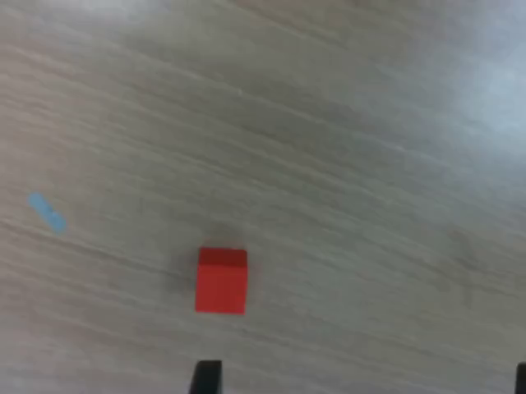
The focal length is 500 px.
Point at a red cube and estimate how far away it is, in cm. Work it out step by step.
Position in the image: (223, 270)
Edge pixels: (220, 313), (224, 249)
Span in the image = sqrt((224 - 220)^2 + (313 - 249)^2) = 64 px
Actual span: about 3.4 cm
Depth = focal length * actual span / span in the image = 500 * 3.4 / 64 = 26.6 cm
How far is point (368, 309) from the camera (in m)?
0.286
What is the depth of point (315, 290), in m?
0.281
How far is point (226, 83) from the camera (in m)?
0.252
